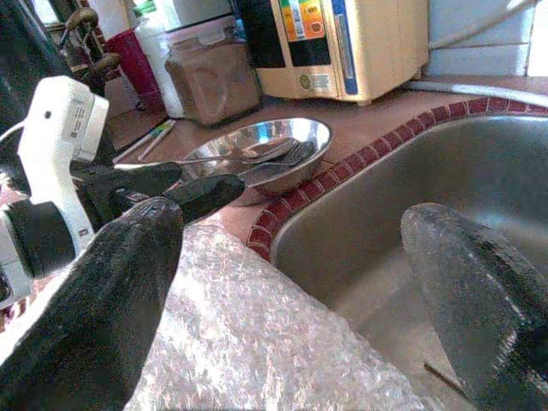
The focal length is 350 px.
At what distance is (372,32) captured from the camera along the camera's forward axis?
370mm

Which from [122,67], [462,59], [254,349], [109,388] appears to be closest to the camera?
[109,388]

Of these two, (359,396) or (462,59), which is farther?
(462,59)

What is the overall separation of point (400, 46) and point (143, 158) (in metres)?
0.377

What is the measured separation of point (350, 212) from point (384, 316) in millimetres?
117

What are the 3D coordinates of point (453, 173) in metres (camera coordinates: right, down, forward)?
(0.207, -0.031, 0.387)

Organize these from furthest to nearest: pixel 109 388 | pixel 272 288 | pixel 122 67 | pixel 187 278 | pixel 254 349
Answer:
1. pixel 122 67
2. pixel 187 278
3. pixel 272 288
4. pixel 254 349
5. pixel 109 388

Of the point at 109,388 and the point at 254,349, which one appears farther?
the point at 254,349

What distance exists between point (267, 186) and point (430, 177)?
0.679ft

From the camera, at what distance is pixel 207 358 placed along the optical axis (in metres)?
0.147

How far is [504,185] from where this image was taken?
37.1 cm

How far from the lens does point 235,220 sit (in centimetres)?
29.5

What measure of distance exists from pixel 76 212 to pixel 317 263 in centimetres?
21.1

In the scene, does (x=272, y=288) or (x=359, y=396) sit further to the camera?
(x=272, y=288)

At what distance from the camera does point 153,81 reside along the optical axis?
700 mm

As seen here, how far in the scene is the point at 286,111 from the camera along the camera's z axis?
51.1 centimetres

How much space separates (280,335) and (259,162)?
0.245 m

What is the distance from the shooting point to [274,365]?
13.4 centimetres

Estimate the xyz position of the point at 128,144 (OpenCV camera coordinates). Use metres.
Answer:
(-0.235, -0.093, 0.568)

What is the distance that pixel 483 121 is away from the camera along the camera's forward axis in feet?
1.178

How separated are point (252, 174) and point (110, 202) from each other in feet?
0.548

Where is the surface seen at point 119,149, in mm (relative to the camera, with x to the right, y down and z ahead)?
(-245, -82, 555)

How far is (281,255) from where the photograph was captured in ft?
0.938
